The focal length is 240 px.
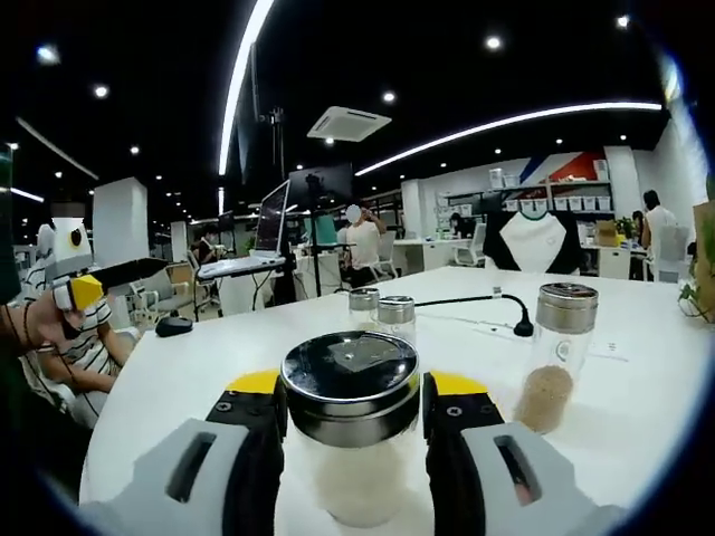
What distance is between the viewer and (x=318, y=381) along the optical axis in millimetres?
79

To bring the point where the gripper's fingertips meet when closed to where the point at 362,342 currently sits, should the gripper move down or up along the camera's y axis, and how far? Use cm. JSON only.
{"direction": "up", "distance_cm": 2.3}

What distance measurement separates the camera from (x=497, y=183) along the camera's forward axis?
4022mm

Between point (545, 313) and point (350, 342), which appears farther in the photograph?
point (545, 313)

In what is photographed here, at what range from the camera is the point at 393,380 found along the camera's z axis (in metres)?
0.076

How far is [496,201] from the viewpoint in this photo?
9.773 feet

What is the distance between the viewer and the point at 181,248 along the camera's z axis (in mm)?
4661

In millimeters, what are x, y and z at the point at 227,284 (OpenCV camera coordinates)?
(-1021, 134, 1673)

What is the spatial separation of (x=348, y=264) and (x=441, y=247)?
1.587 meters

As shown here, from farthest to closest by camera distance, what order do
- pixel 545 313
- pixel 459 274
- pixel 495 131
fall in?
pixel 495 131 → pixel 459 274 → pixel 545 313

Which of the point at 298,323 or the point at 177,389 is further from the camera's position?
the point at 298,323

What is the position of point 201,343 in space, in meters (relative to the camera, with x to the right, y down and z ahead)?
(-0.294, 0.145, 0.363)

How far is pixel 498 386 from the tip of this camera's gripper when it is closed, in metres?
0.177

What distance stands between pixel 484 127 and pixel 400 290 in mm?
3438

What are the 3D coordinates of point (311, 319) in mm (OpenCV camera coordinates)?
(-97, 114, 497)

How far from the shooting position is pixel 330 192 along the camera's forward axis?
1962mm

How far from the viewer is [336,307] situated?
574mm

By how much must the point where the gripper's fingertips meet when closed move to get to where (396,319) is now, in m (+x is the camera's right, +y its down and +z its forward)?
(0.033, 0.004, 0.129)

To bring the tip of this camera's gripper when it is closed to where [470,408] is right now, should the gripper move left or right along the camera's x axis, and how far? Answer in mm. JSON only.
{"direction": "right", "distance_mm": 29}

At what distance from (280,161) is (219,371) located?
761 millimetres

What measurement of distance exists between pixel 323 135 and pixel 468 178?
3.599 meters

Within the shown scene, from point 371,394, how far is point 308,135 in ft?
11.889

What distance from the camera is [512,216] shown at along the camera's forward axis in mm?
878

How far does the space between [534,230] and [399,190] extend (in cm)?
523.4

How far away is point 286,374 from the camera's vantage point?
84mm

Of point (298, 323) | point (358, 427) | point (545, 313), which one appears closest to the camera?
point (358, 427)

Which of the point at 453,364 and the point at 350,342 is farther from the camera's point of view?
the point at 453,364
